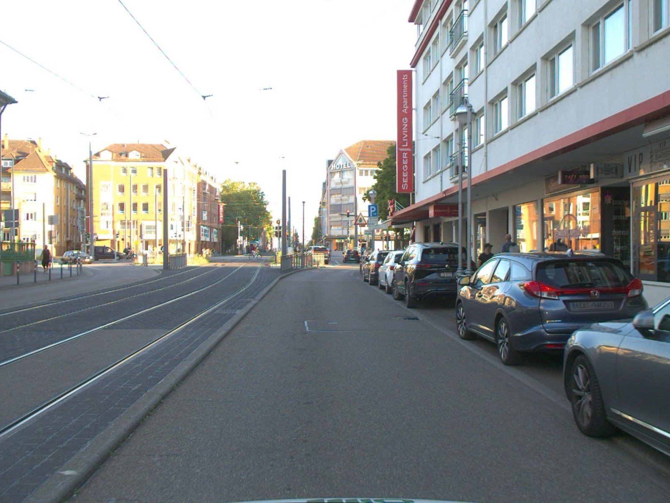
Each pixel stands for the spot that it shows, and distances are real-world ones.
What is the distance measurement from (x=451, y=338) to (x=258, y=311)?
5946 millimetres

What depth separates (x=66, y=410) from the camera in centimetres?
617

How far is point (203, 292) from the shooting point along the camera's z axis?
23.1 metres

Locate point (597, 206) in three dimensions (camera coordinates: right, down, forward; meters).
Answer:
(6.34, -1.02, 16.42)

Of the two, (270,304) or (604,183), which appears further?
(270,304)

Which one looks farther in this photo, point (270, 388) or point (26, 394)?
point (270, 388)

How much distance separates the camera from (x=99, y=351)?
9.55m

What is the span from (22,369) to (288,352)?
3.68m

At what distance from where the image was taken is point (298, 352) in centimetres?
1014

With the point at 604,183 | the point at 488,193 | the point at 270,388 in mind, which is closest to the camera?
the point at 270,388

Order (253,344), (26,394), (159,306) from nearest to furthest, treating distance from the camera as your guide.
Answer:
(26,394)
(253,344)
(159,306)

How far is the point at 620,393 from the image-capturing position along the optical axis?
528 cm

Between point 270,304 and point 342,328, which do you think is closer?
point 342,328

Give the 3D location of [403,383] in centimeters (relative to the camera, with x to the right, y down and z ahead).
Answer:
(78, 145, 781)

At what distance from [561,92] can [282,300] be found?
9861mm

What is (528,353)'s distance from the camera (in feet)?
29.1

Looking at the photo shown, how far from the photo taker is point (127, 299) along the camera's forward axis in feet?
66.9

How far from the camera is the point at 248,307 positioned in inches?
669

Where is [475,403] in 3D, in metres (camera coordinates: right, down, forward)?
(1.43, 1.48, 6.93)

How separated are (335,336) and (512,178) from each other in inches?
403

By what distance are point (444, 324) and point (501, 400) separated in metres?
6.99

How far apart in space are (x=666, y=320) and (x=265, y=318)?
10935 millimetres

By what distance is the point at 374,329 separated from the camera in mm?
13191
